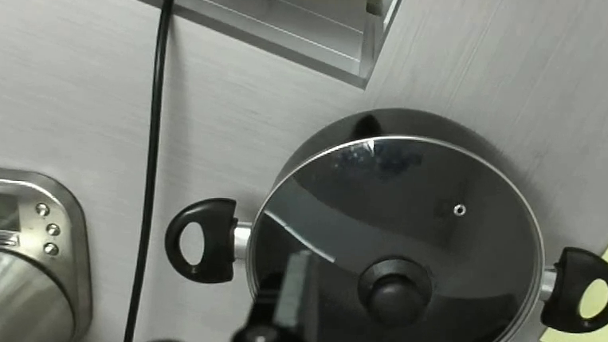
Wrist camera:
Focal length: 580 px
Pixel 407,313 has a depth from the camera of 17.1 in.
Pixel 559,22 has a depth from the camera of 19.4 in.
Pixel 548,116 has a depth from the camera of 20.6 in.
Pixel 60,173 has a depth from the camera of 24.1 in.
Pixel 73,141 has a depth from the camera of 23.4 in.
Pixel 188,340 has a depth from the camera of 26.8 in.
